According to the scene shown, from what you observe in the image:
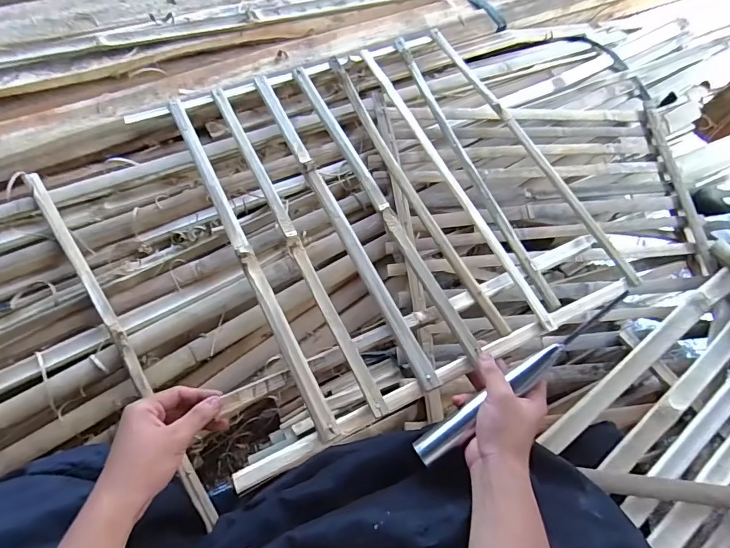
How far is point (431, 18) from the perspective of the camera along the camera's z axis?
837 millimetres

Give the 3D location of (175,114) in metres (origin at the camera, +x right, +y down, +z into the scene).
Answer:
(-0.278, -0.235, 0.645)

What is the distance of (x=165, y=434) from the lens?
390 millimetres

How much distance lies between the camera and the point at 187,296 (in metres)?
0.60

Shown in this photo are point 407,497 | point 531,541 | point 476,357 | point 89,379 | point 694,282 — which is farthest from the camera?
point 694,282

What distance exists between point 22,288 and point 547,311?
2.169 feet

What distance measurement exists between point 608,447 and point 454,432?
0.24m

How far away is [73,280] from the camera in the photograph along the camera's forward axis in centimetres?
57.7

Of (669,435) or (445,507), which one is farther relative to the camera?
(669,435)

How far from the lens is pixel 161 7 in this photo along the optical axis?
0.83 meters

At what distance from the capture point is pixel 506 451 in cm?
41.7

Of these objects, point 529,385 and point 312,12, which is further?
point 312,12

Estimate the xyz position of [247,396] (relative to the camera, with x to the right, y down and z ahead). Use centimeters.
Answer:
(-12.0, 12.3, 45.6)

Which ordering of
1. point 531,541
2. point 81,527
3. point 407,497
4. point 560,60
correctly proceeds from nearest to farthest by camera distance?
point 81,527, point 531,541, point 407,497, point 560,60

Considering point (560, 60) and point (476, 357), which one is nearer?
point (476, 357)

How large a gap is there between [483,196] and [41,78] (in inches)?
28.57

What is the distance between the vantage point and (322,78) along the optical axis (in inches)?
28.77

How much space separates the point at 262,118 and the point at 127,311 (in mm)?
359

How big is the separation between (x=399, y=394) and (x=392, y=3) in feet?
2.62

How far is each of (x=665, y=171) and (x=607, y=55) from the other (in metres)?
0.26

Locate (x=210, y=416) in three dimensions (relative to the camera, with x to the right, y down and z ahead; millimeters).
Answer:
(-148, 135, 431)

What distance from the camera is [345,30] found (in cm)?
81.1

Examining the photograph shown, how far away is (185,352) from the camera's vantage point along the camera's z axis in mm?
577
